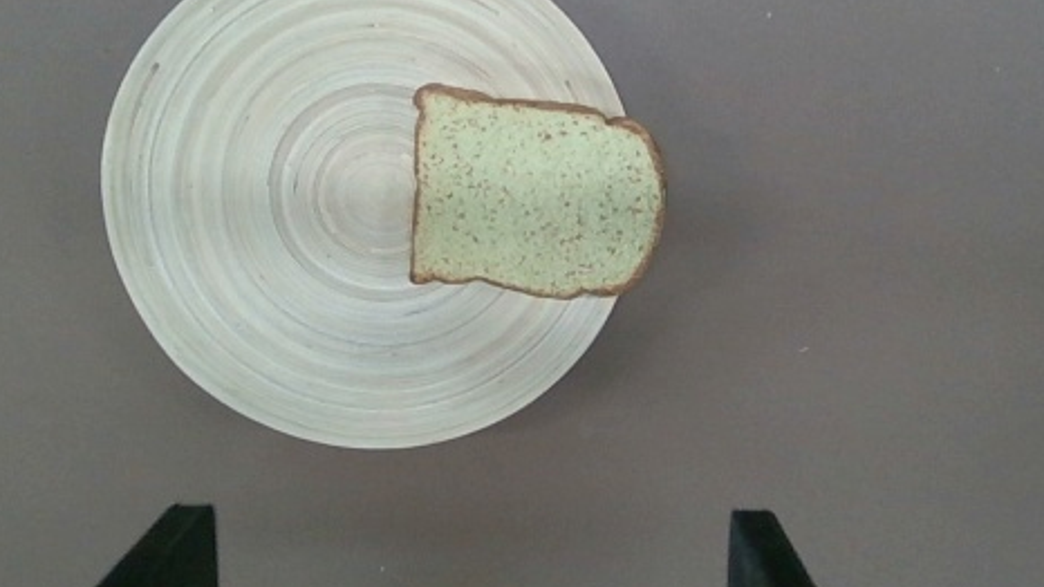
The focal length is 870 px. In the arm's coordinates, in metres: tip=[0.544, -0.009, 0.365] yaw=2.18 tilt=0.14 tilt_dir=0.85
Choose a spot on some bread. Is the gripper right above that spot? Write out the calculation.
Bread: pixel (536, 193)
Spot straight below the gripper: (492, 174)
Offset right in the image ≈ 0.025 m
Offset up in the image ≈ -0.010 m
Image right, in the arm's axes = (cos(yaw), sin(yaw)) = (cos(2.18), sin(2.18)) = (-0.572, 0.820)
Image up, in the arm's axes = (-sin(yaw), cos(yaw)) = (-0.820, -0.572)
Move = offset right × image right + offset up × image up = 0.025 × (-0.572, 0.820) + (-0.010) × (-0.820, -0.572) = (-0.006, 0.026) m
New position = tip + move = (0.544, -0.009) + (-0.006, 0.026) = (0.538, 0.017) m
Distance to move = √((-0.006)² + 0.026²) = 0.027 m
Lined up (within 0.02 m)? 0.027 ≥ 0.02, so no
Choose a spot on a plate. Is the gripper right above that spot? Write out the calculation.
Plate: pixel (258, 155)
Spot straight below the gripper: (492, 174)
Offset right in the image ≈ -0.136 m
Offset up in the image ≈ 0.010 m
Image right, in the arm's axes = (cos(yaw), sin(yaw)) = (cos(2.18), sin(2.18)) = (-0.572, 0.820)
Image up, in the arm's axes = (-sin(yaw), cos(yaw)) = (-0.820, -0.572)
Move = offset right × image right + offset up × image up = -0.136 × (-0.572, 0.820) + 0.010 × (-0.820, -0.572) = (0.070, -0.117) m
New position = tip + move = (0.544, -0.009) + (0.070, -0.117) = (0.614, -0.126) m
Distance to move = √(0.070² + (-0.117)²) = 0.136 m
Lined up (within 0.02 m)? 0.136 ≥ 0.02, so no
